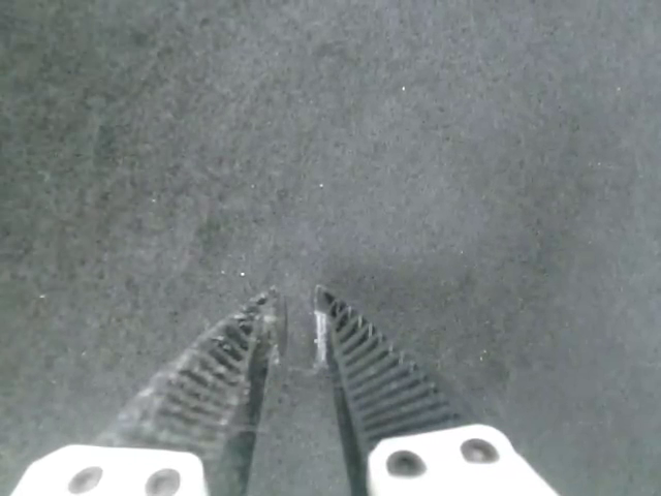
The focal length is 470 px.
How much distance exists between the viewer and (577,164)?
17.1 centimetres

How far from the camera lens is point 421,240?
0.532 feet

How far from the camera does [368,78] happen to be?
153mm

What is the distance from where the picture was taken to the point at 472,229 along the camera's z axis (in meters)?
0.17

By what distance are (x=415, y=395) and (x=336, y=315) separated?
0.113 ft

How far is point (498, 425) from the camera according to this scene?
0.17 m

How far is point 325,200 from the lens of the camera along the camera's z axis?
15.4 cm

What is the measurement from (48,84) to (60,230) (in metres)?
0.04

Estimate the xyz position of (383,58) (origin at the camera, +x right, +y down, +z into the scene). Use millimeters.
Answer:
(19, -60, 153)

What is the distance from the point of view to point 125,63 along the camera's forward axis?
139 millimetres

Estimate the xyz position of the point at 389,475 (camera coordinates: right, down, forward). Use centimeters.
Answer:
(1.0, 3.6, 7.1)

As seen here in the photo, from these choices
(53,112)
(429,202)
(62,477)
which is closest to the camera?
(62,477)

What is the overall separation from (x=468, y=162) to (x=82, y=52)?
0.13 meters

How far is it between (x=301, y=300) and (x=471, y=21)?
10.9 cm

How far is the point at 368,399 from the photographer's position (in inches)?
3.55

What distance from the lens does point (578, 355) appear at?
0.18 meters

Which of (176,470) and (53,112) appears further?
(53,112)

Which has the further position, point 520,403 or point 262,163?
point 520,403

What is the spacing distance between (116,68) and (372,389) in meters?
0.12

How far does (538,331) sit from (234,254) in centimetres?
11.5

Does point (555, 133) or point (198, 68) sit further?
point (555, 133)

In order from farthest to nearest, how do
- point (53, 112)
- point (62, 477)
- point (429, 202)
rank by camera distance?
point (429, 202) → point (53, 112) → point (62, 477)

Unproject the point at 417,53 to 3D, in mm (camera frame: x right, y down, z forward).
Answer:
(31, -62, 155)
